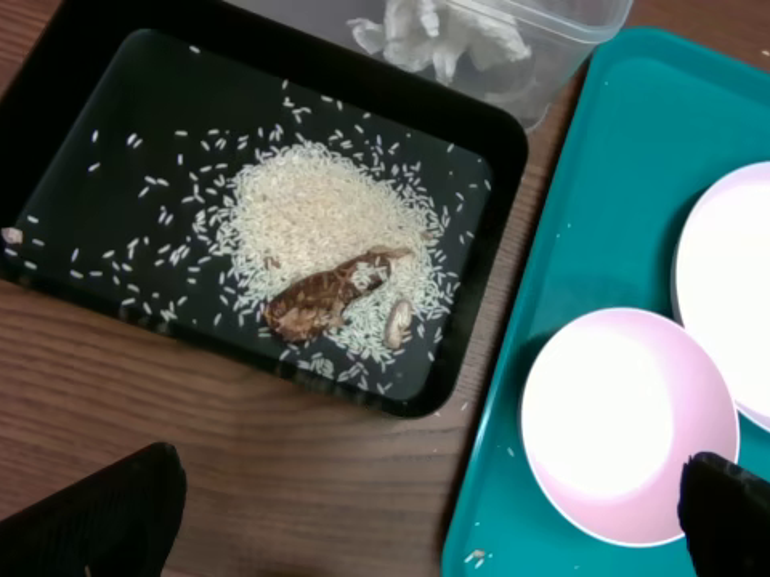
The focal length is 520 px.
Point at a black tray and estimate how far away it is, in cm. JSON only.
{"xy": [153, 69], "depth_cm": 31.7}
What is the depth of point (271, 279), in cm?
29.9
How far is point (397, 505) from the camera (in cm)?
28.7
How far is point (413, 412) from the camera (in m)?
0.29
